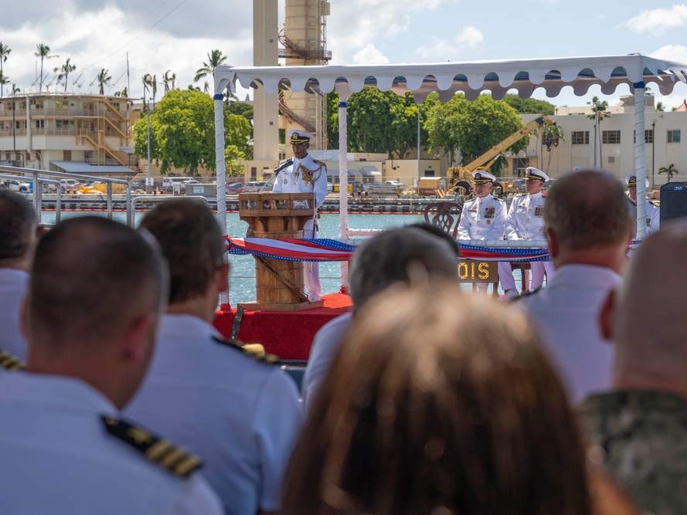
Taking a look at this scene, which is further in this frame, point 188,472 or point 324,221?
point 324,221

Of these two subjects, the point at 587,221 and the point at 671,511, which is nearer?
the point at 671,511

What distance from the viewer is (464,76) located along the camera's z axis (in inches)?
364

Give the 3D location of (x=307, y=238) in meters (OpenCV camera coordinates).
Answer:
(-0.36, -0.19, 9.22)

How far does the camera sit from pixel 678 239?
58.3 inches

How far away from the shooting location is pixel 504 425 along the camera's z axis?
968 millimetres

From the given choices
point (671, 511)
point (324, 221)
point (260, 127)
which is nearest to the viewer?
point (671, 511)

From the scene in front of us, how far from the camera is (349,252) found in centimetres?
841

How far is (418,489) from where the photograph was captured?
3.26 ft

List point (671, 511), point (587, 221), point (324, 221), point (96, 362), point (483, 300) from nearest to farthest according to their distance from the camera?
1. point (483, 300)
2. point (671, 511)
3. point (96, 362)
4. point (587, 221)
5. point (324, 221)

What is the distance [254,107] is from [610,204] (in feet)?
225

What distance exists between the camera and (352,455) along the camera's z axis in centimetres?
102

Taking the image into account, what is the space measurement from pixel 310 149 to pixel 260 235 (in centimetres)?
6594

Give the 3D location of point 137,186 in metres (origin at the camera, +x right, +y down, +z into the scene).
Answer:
(-16.97, -5.85, 75.30)

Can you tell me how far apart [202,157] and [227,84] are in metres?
71.8

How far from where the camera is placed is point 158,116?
79040mm

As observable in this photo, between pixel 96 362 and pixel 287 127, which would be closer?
pixel 96 362

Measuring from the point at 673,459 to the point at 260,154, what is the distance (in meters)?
72.4

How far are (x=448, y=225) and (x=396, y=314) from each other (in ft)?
38.2

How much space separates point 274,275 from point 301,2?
2631 inches

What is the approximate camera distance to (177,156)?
7859 cm

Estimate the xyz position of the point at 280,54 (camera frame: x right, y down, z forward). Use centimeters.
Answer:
(-491, -1596, 7178)

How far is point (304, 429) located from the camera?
3.64ft
